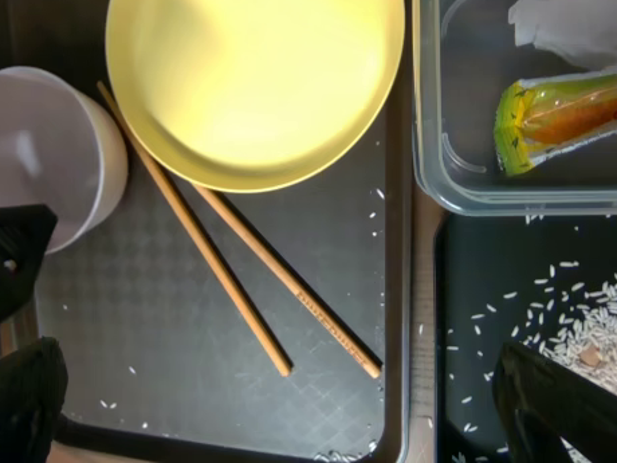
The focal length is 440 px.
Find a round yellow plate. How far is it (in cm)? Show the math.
Pixel: (252, 61)
Edges: (113, 85), (390, 85)
Apparent size = 390 - 113 = 277 px
Real size ≈ 17.6 cm
Distance = focal length × real size / apparent size = 440 × 17.6 / 277 = 28.0 cm
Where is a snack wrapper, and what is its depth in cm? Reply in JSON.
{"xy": [562, 112], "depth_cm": 21.8}
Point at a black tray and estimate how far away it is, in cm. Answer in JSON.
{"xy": [326, 409], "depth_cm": 29.4}
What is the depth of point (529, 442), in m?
0.08
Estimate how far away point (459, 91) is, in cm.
24.7
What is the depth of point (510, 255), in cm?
25.2
